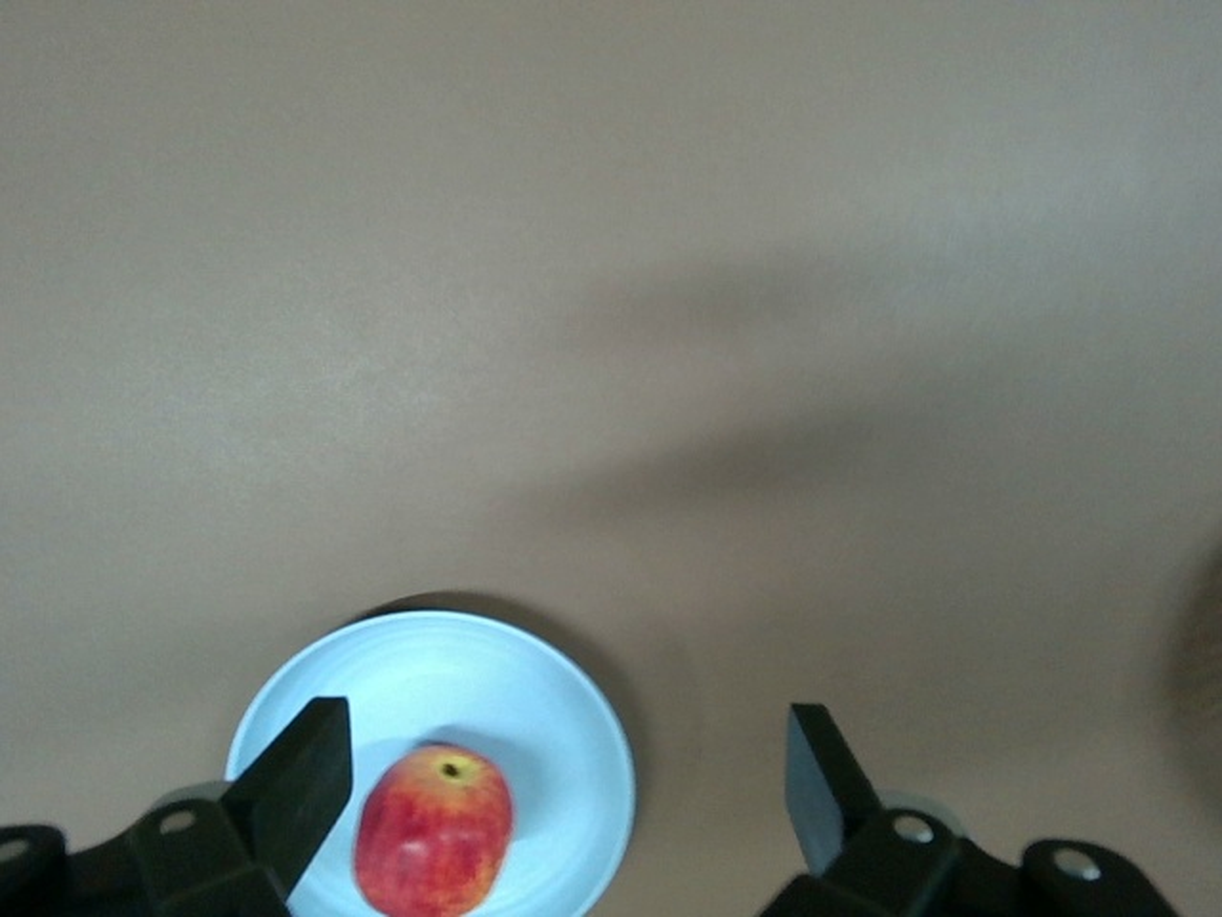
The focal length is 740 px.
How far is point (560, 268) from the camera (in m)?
0.354
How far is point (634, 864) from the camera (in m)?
0.405
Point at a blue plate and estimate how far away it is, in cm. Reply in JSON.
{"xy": [422, 677], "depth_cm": 37.2}
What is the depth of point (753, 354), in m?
0.366
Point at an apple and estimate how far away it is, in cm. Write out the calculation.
Position in the image: (434, 830)
Opposite edges: (359, 831), (510, 831)
Apparent size = 510 - 359 = 151 px
Real size: about 6.7 cm
Distance = focal length * real size / apparent size = 740 * 6.7 / 151 = 32.8 cm
